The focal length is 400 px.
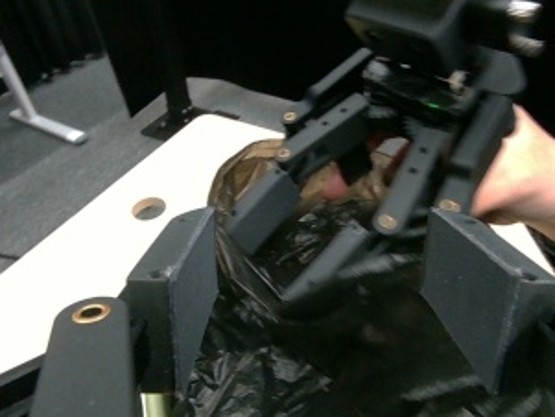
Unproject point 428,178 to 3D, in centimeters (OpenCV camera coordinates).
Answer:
(5.8, -1.2, 15.3)

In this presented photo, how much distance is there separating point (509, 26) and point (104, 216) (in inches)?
21.09

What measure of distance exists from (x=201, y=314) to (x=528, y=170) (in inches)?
6.96

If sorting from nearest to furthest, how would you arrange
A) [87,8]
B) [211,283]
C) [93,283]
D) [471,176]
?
[211,283], [471,176], [93,283], [87,8]

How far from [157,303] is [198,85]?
2176 millimetres

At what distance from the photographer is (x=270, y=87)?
1.732 metres

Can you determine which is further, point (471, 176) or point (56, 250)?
point (56, 250)

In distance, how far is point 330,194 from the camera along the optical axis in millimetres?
214

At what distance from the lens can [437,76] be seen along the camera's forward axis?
0.169 m

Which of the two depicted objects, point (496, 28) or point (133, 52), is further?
point (133, 52)

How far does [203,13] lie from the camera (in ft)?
5.338

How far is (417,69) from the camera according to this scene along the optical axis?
0.174 meters

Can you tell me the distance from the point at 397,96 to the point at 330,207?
6.7 cm

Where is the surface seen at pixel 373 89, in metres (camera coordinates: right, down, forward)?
(0.044, -0.054, 0.182)

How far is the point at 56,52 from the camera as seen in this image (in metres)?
2.320

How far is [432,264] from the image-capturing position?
9.6 centimetres

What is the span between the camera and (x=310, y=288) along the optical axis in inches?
5.79

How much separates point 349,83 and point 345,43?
4.461 feet

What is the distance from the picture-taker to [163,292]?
0.226 ft

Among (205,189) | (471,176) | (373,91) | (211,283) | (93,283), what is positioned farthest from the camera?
(205,189)

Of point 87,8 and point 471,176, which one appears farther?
point 87,8

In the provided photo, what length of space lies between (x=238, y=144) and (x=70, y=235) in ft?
0.950

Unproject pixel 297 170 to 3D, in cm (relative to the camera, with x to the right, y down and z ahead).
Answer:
(1.0, -1.8, 19.3)
